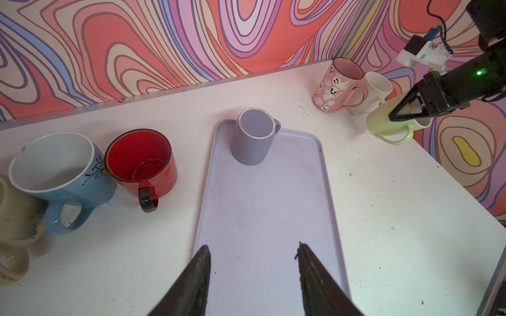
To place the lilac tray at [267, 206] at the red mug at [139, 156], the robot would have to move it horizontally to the left in the image.
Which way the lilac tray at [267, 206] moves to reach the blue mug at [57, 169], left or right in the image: left.
